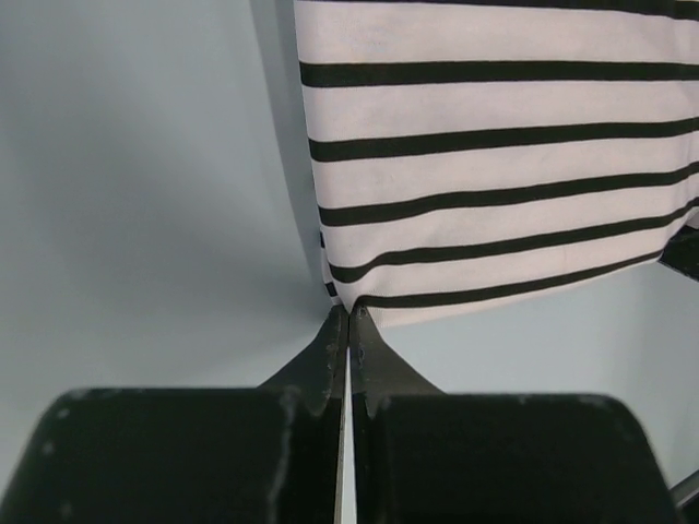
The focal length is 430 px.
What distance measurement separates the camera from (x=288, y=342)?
0.458 ft

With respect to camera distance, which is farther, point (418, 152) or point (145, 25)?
point (418, 152)

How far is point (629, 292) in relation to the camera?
0.223 meters

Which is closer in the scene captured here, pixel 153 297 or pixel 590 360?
pixel 153 297

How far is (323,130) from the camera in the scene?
4.65 inches

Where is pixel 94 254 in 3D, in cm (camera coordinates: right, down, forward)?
(-6.6, -0.1, 10.7)

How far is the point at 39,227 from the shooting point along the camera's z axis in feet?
0.332

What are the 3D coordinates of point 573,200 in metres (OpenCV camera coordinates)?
(0.084, -0.022, 0.162)

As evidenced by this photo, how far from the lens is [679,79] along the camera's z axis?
165mm

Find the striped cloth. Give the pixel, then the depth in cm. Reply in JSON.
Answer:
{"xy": [492, 164], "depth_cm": 14.1}

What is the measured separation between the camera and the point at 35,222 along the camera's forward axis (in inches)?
3.95

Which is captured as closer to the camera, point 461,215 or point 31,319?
point 31,319

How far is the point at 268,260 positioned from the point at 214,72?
0.052 m

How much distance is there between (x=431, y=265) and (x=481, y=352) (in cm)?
5.9

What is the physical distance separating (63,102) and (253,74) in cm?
4.3

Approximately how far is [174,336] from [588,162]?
155 millimetres

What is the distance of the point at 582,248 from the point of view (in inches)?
6.87

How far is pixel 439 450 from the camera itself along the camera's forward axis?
31 millimetres
